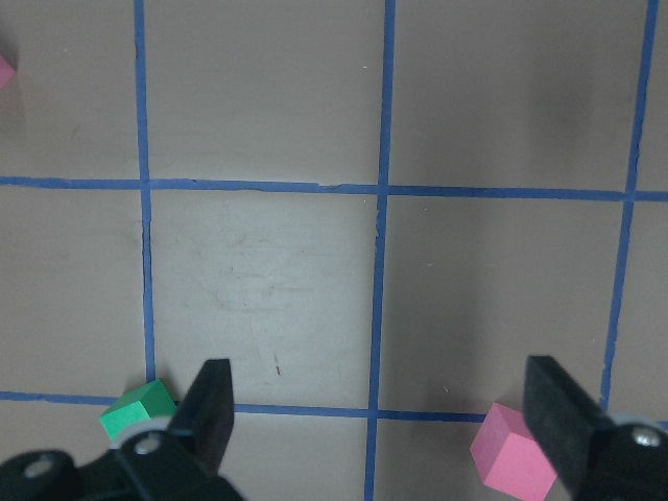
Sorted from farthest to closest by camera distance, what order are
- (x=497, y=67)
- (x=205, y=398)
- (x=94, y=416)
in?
(x=94, y=416) > (x=497, y=67) > (x=205, y=398)

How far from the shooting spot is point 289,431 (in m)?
0.528

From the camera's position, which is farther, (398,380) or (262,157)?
(398,380)

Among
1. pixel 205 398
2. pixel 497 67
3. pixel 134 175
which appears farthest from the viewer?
pixel 134 175

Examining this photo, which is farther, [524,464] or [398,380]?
[398,380]

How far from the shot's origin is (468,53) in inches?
18.02

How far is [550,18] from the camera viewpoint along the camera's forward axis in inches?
17.73

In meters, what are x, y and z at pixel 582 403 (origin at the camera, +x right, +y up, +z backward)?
(0.056, -0.036, -0.114)

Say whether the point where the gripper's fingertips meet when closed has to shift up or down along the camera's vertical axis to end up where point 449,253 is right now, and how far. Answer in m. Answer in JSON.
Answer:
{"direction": "up", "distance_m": 0.034}

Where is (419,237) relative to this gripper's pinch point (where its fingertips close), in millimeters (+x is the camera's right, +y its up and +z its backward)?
(65, 50, -329)

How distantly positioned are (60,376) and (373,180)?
0.398m

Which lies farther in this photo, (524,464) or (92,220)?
(92,220)

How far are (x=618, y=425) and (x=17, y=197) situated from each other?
0.561 meters

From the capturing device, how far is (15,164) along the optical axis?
1.612 feet

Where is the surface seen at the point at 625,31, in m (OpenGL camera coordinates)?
(0.262, 0.201, -0.450)

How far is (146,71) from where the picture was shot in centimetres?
47.2

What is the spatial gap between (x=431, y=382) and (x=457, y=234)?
0.159 metres

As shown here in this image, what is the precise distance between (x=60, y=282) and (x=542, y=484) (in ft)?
1.717

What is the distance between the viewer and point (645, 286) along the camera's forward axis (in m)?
0.488

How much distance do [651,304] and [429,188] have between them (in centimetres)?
25.4

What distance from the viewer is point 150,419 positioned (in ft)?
1.572

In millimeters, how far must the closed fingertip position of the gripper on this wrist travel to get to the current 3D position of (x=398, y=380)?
371

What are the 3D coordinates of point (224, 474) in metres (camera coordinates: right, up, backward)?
(-0.130, -0.249, -0.538)

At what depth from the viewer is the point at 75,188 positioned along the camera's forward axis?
0.493 metres

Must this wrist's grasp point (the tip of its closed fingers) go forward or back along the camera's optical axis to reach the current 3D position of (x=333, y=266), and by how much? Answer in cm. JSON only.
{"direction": "forward", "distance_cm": 33.7}

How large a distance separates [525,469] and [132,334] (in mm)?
417

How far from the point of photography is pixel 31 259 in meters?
0.507
